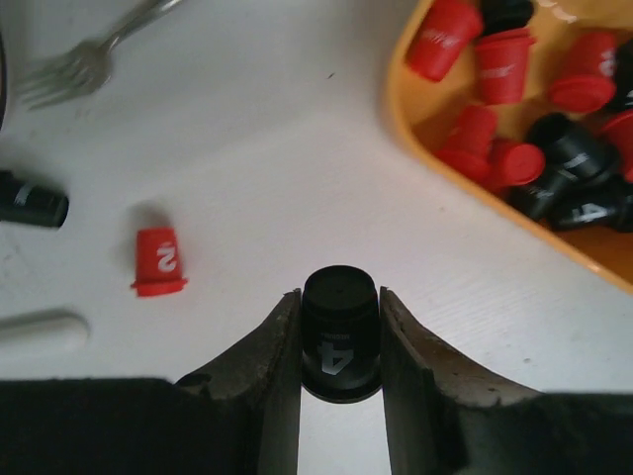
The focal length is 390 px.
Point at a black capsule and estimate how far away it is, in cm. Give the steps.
Location: (339, 327)
Edge pixels: (339, 265), (341, 403)
Apparent size = √((341 − 339)² + (403 − 265)²) = 138 px
Actual size ≈ 4.7 cm
Depth = focal length × actual size ÷ apparent size = 390 × 4.7 ÷ 138 = 13.3 cm
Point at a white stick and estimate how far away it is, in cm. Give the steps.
Location: (40, 332)
Edge pixels: (41, 312), (46, 353)
Apparent size = √((46 − 41)² + (353 − 312)²) = 41 px
Actual size ≈ 3.0 cm
Depth = focal length × actual size ÷ apparent size = 390 × 3.0 ÷ 41 = 28.5 cm
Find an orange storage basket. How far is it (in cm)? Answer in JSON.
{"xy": [415, 148], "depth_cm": 21.0}
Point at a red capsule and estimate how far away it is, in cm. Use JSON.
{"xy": [158, 260], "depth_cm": 25.0}
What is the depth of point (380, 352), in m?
0.130
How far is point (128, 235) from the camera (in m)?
0.270
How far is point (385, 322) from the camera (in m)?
0.120
